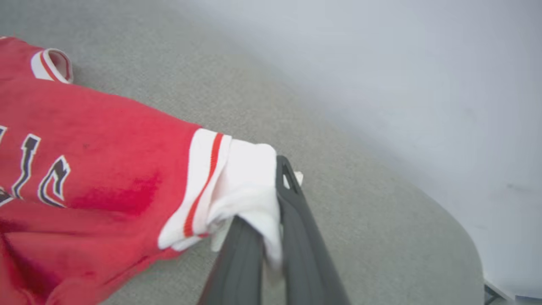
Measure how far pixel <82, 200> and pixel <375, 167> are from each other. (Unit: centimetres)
33.9 cm.
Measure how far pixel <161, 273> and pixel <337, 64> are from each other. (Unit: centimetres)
41.2 cm.
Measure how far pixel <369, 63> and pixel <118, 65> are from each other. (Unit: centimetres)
38.0 cm.
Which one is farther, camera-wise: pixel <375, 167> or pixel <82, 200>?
Pixel <375, 167>.
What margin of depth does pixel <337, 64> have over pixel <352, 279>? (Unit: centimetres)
16.6 cm.
